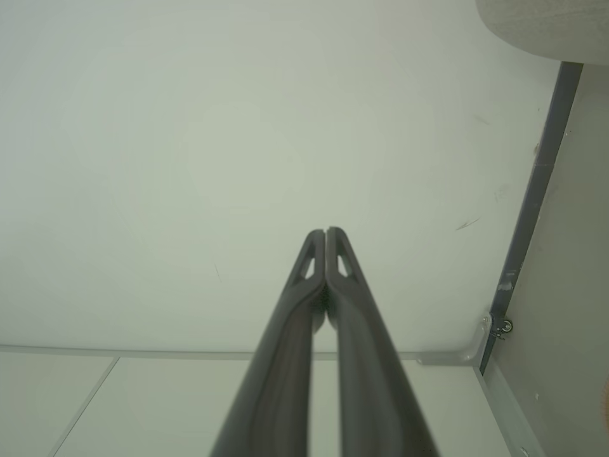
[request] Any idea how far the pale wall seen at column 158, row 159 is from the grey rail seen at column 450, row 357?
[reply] 111.3 centimeters
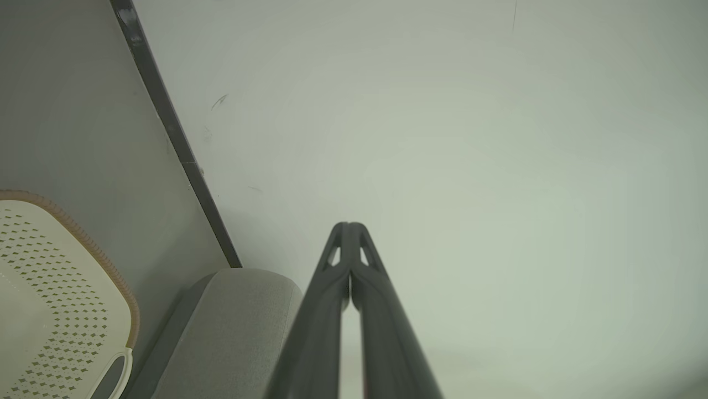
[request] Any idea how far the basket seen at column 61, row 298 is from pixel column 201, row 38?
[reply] 62.2 centimeters
